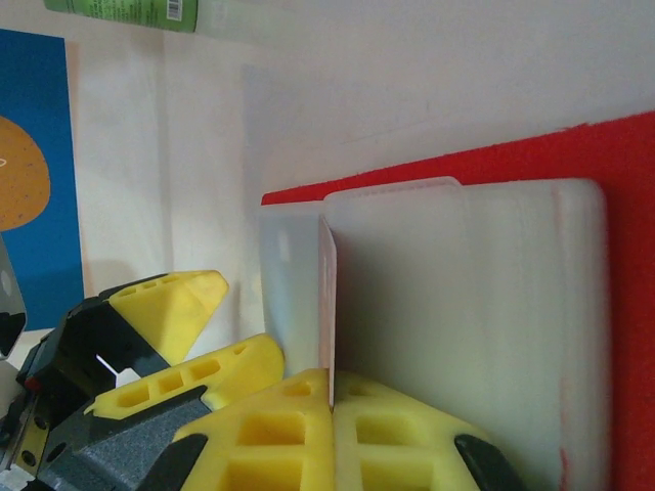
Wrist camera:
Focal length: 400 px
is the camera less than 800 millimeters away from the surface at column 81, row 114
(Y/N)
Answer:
Y
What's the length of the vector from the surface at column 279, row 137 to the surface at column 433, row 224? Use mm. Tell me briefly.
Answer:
Around 109 millimeters, point to point.
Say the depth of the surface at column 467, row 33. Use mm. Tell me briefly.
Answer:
Estimated at 76 millimeters.
